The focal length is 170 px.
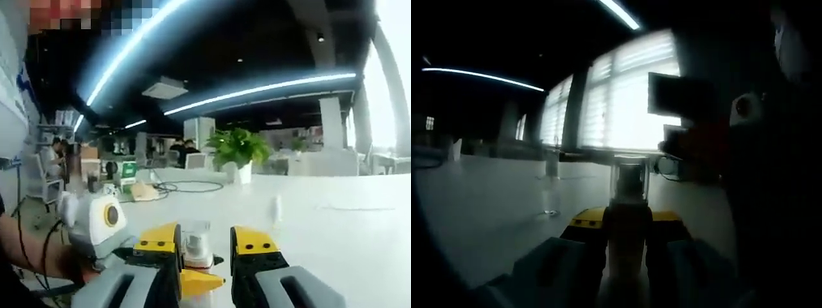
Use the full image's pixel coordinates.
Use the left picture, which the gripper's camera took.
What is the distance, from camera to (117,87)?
3529mm

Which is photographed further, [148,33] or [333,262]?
[148,33]

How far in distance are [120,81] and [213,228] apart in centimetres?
397.5

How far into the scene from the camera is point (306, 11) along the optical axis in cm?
141.0

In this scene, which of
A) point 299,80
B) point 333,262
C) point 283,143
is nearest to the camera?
point 333,262

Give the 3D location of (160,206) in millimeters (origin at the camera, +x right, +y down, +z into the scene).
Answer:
(-158, 186, 577)

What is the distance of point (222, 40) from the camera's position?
7.616ft

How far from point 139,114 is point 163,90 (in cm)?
166.3

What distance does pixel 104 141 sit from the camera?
5128 mm

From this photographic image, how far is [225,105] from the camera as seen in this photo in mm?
4843

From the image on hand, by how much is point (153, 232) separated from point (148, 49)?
123.64 inches

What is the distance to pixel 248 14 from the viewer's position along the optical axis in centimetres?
172.2

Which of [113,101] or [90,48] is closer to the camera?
[90,48]

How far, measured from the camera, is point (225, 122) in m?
5.61

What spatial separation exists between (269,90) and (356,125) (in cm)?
283.6

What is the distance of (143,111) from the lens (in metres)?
5.00

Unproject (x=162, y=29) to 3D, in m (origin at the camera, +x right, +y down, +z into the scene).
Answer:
(-0.667, -1.841, 2.018)

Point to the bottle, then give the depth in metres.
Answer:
(196, 257), 0.144 metres

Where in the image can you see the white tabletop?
(350, 228)
